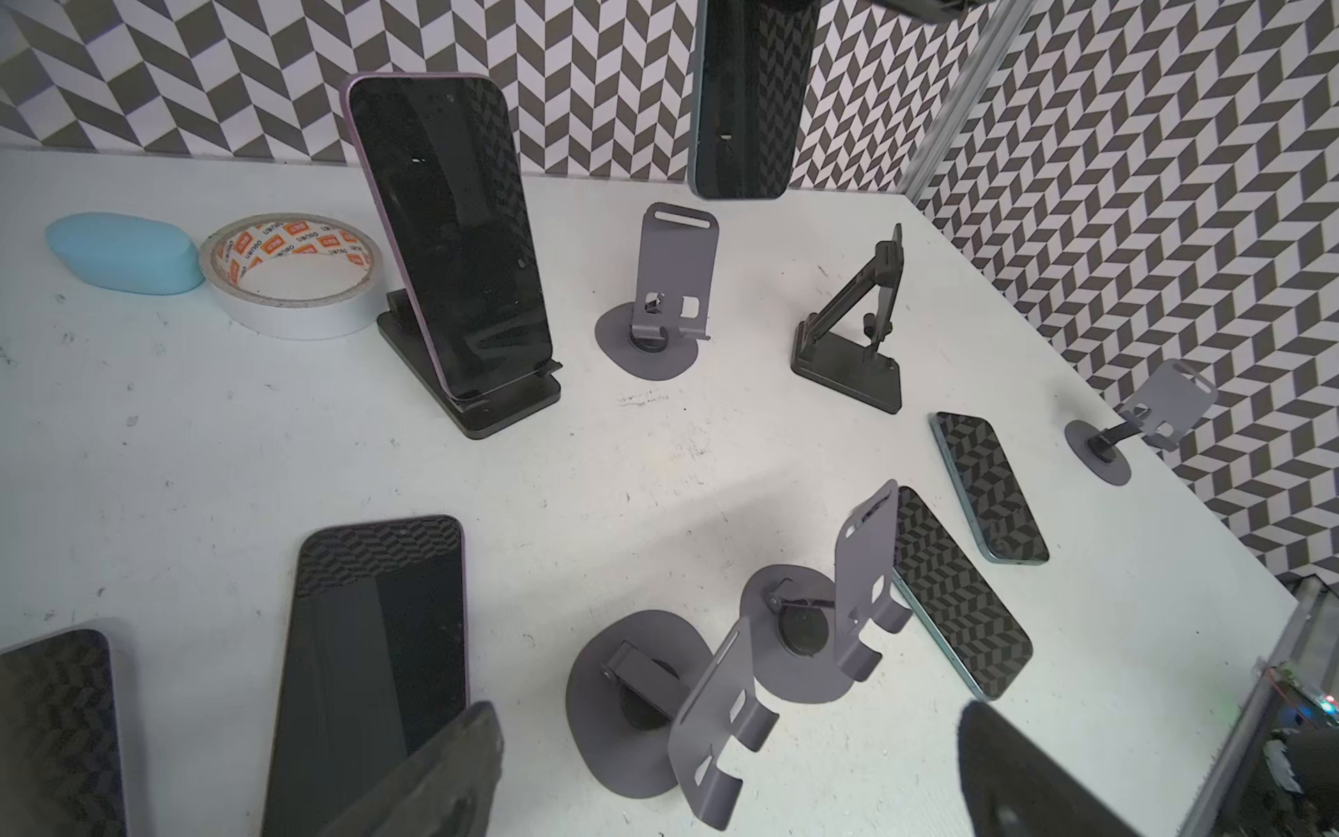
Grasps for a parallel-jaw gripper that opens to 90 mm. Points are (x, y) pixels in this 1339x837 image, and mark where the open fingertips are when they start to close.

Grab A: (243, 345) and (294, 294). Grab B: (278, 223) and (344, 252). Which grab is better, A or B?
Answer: A

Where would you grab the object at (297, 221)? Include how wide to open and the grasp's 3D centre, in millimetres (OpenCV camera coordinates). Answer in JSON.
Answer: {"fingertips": [[186, 292], [256, 283]], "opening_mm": 32, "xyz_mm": [-313, -99, 293]}

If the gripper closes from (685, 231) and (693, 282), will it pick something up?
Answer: Yes

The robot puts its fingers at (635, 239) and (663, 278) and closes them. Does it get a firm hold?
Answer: Yes

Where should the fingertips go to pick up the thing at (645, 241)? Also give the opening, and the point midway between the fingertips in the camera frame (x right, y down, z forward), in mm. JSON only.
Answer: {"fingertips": [[619, 245], [723, 255]], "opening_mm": 80, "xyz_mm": [-34, -141, 342]}

